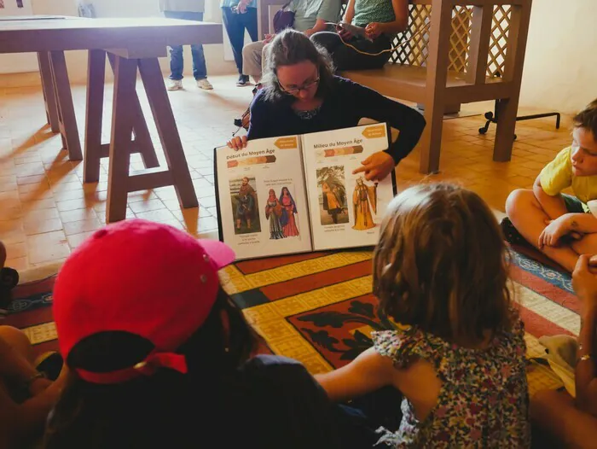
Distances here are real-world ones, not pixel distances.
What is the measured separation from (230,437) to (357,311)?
790mm

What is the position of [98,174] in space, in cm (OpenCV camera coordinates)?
(-84, -21, 229)

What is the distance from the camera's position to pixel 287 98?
5.39ft

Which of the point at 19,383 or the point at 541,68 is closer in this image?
the point at 19,383

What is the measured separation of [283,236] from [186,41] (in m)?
0.70

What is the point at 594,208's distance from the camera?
145cm

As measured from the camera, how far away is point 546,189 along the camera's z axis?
1.58m

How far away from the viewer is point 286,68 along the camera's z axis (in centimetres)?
154

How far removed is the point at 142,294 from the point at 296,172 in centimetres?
110

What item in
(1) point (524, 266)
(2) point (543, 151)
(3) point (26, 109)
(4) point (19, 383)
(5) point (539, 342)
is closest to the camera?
(4) point (19, 383)

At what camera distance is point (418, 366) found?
28.6 inches

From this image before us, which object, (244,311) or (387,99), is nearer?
(244,311)

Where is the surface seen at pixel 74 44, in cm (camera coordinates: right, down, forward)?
(-65, -52, 159)

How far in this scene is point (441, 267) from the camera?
69 cm

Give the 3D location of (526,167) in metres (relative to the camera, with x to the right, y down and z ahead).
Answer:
(1.02, -0.25, 2.44)

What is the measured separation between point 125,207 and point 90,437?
4.71ft

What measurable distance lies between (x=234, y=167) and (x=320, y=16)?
1.82 meters

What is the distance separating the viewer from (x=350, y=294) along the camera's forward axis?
1.36m

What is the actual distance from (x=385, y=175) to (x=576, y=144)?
1.62ft

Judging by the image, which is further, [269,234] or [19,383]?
[269,234]

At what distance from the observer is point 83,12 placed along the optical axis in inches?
187

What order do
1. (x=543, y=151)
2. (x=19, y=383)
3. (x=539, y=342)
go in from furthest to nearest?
(x=543, y=151) > (x=539, y=342) > (x=19, y=383)

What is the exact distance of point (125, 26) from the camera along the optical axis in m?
1.69
